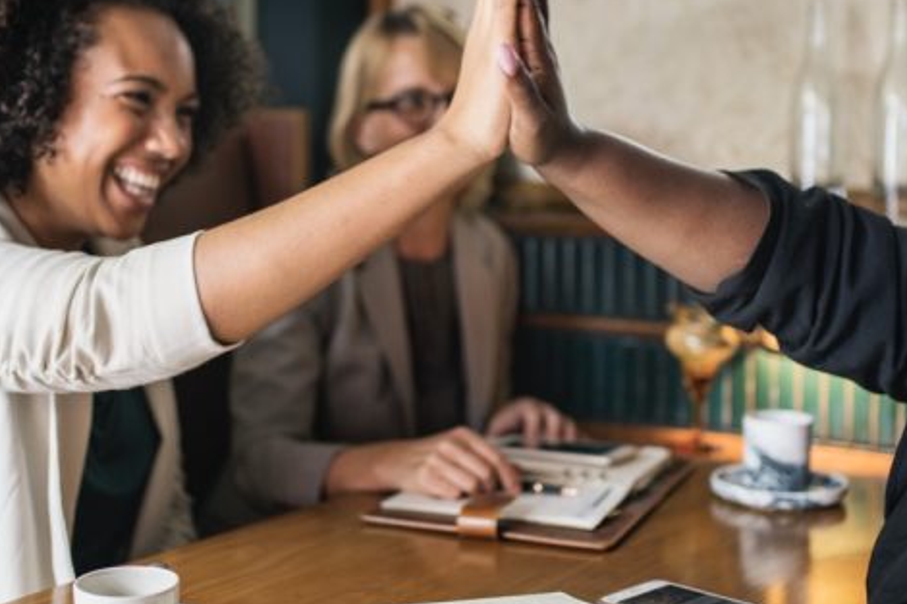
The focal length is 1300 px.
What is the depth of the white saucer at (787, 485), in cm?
173.0
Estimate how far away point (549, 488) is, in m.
1.681
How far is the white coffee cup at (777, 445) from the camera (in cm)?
176.0
